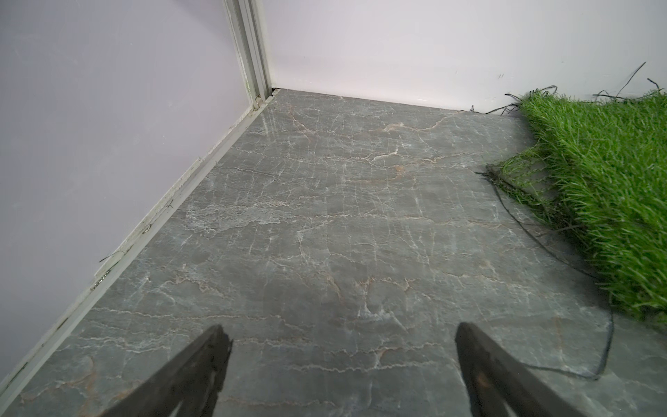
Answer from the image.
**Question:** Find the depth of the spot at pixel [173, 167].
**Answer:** 30.7 centimeters.

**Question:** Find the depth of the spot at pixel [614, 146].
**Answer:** 22.7 centimeters.

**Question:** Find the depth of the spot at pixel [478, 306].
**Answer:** 17.9 centimeters.

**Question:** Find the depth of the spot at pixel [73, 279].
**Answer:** 22.0 centimeters.

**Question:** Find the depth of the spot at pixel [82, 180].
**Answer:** 22.0 centimeters.

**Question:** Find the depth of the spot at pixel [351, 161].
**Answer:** 28.7 centimeters.

